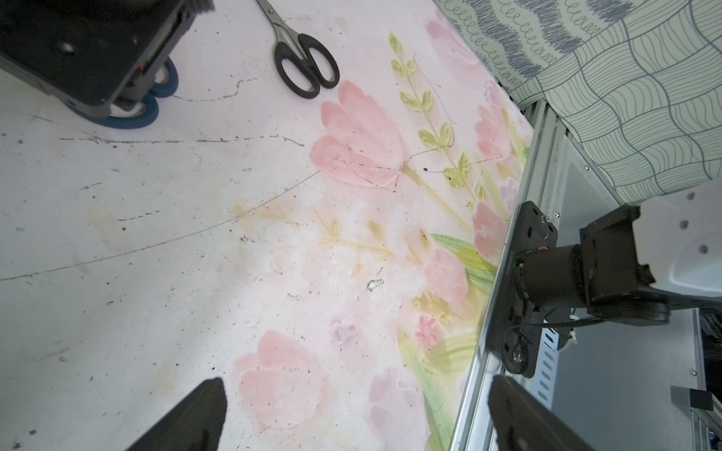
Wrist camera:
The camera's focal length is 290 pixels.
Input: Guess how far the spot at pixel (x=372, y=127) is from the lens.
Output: 283 mm
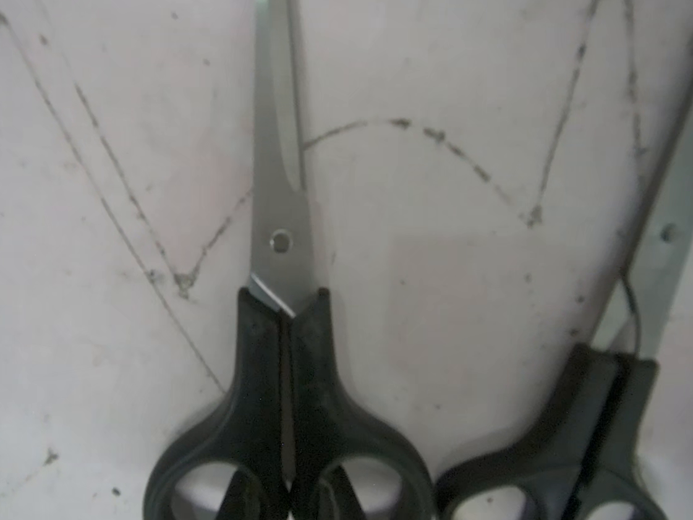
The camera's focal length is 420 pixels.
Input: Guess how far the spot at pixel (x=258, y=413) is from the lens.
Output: 82 mm
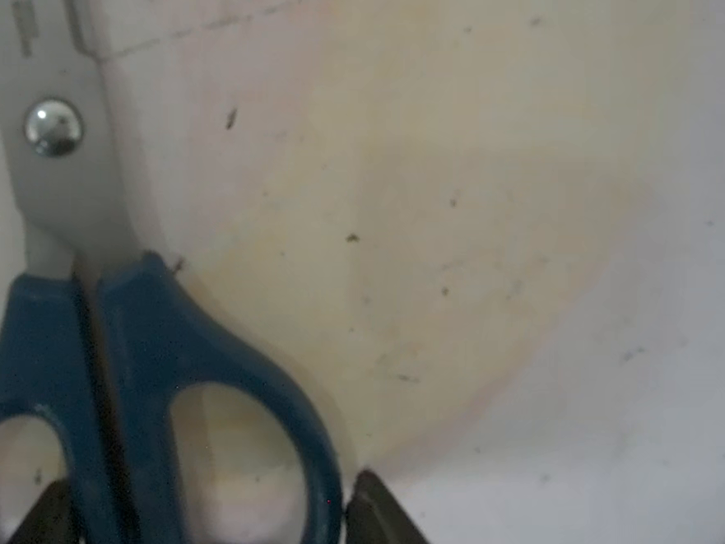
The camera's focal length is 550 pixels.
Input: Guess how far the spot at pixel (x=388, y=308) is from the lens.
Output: 99 mm
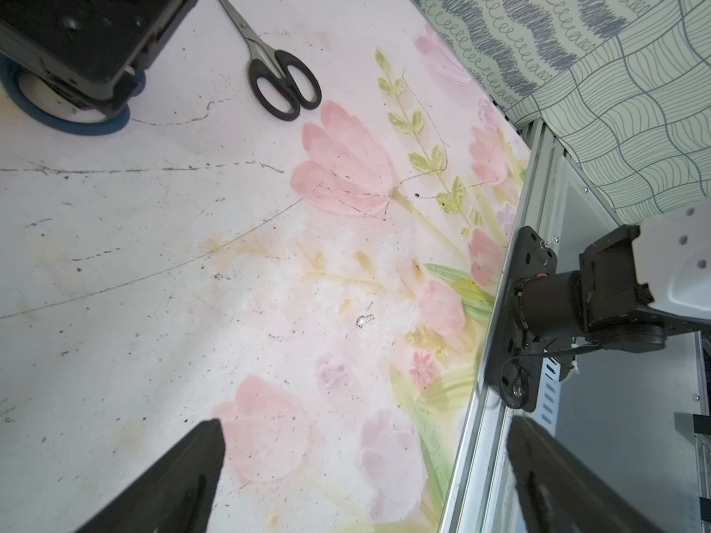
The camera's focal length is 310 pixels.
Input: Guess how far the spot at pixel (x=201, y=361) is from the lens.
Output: 189 mm
